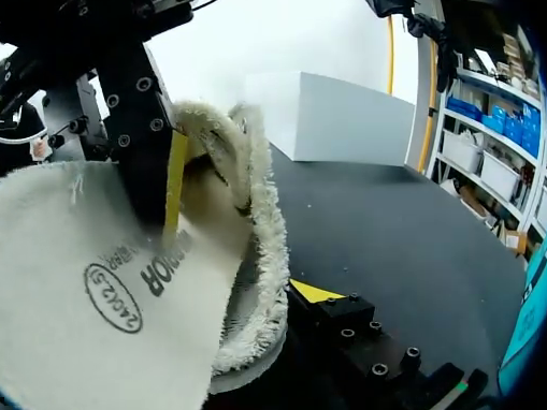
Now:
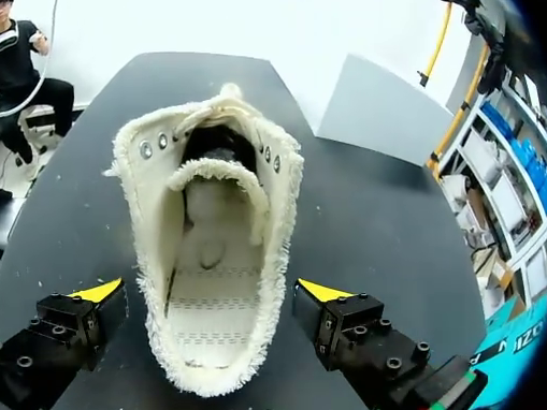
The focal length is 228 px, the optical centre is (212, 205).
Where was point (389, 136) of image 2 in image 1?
[362, 144]
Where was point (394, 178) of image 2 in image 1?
[381, 176]
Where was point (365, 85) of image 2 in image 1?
[324, 99]
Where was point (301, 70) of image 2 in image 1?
[268, 112]
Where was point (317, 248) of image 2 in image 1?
[318, 239]
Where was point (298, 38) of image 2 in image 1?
[260, 85]
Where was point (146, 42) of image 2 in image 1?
hidden
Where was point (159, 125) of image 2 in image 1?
hidden
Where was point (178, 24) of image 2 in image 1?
hidden
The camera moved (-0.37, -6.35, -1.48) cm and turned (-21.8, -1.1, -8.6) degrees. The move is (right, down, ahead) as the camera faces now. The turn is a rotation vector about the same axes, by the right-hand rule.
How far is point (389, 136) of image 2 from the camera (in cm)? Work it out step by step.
Match in image 1: (362, 144)
Lens distortion: too large to triangulate
Depth ≈ 27.8 cm
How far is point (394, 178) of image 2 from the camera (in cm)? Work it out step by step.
Match in image 1: (381, 176)
Lens distortion: too large to triangulate
Depth ≈ 26.8 cm
